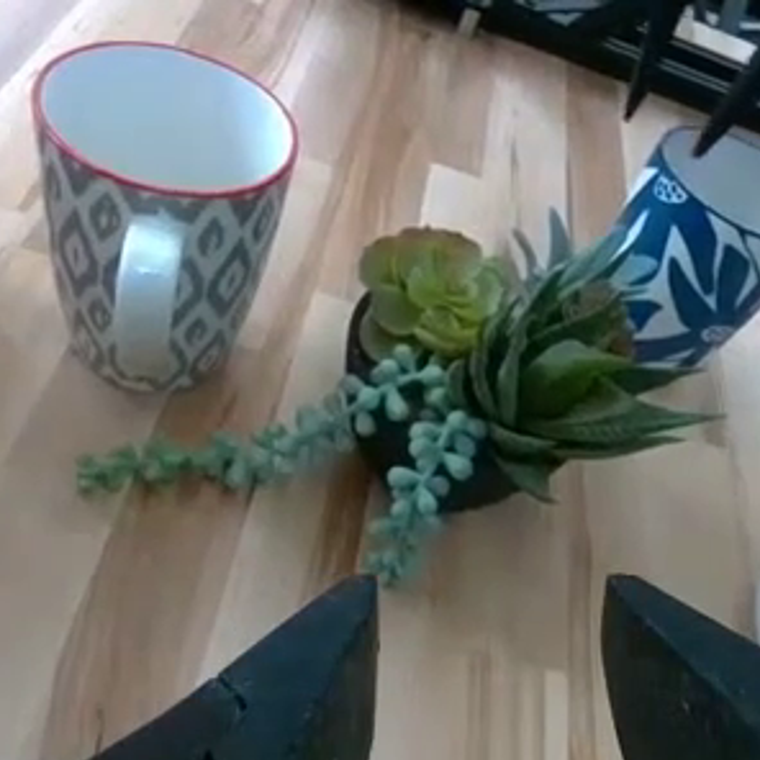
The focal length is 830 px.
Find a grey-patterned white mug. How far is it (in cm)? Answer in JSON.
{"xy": [168, 137], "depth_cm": 30.7}
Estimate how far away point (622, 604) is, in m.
0.098
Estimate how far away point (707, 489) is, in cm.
40.1
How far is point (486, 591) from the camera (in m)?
0.326
